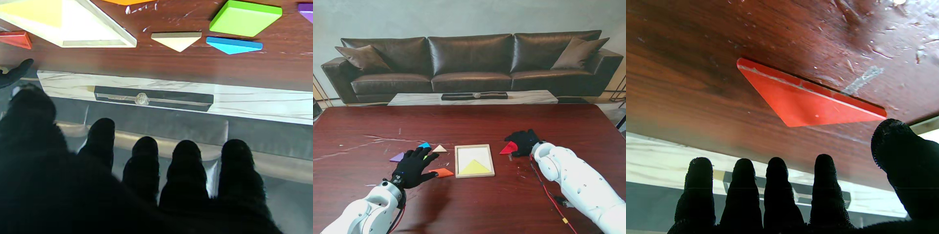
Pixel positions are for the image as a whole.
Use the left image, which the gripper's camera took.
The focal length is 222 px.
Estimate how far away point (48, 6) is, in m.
0.24
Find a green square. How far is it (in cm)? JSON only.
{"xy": [244, 17], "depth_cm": 20.4}
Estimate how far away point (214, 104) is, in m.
0.57
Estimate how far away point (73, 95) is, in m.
0.76
